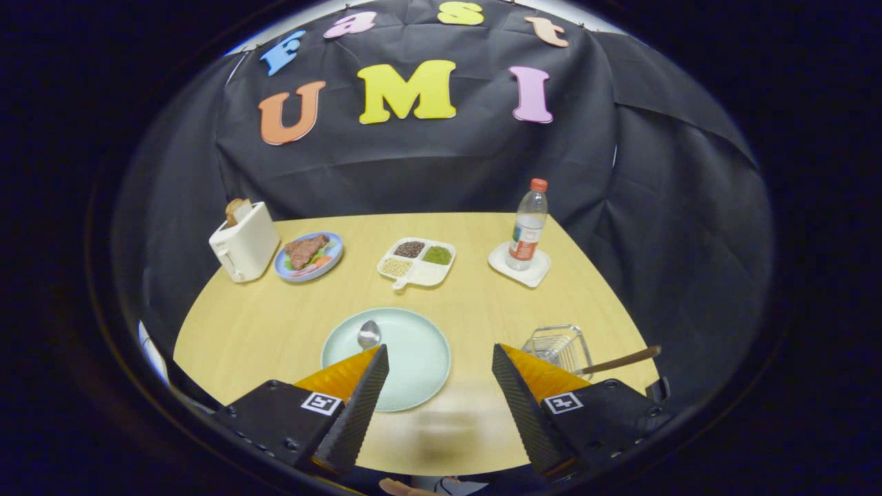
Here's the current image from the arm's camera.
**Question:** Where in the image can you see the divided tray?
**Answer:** (417, 263)

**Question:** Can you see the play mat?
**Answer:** No

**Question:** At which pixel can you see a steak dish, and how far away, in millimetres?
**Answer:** (309, 256), 489 mm

